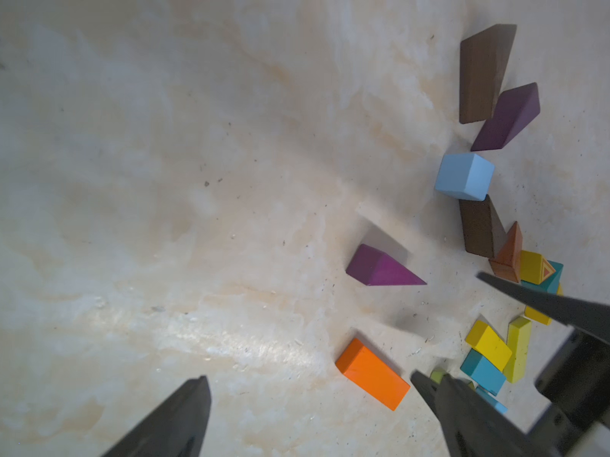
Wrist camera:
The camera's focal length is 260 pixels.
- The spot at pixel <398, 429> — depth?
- 10.6 in.
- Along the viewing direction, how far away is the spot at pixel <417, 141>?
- 8.3 in.
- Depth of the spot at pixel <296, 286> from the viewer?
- 7.4 in.
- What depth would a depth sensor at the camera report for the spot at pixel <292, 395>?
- 8.0 in.
